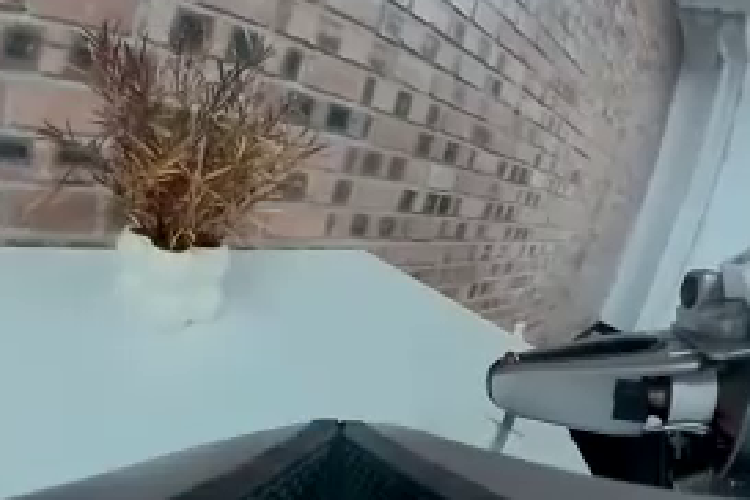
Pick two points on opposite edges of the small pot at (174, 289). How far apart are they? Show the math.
Physical size ≈ 9.4 cm
Edges: (120, 273), (220, 291)
Size in the image = √((220 - 120)² + (291 - 273)²) = 102 px
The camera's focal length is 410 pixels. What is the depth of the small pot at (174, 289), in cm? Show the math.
Depth = focal length × physical size / size in the image = 410 × 9.4 / 102 = 37.8 cm
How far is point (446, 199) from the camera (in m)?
0.919
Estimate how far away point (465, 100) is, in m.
0.845
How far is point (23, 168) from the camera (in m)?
0.399
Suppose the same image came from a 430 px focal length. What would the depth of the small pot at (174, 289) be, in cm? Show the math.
Depth = focal length × physical size / size in the image = 430 × 9.4 / 102 = 39.6 cm
